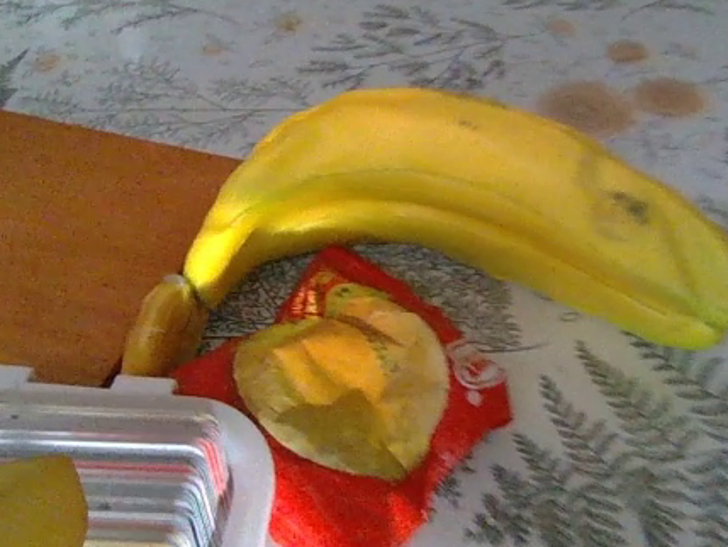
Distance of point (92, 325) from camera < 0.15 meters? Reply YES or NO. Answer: NO
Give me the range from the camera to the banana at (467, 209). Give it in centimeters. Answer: ~18.6 centimeters
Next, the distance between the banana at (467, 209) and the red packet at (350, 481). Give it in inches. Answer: ~3.1 inches
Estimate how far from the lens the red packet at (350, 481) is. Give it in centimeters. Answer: ~15.4 centimeters
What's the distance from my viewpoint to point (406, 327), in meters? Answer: ~0.184 meters
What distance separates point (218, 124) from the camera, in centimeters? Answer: ~28.4 centimeters
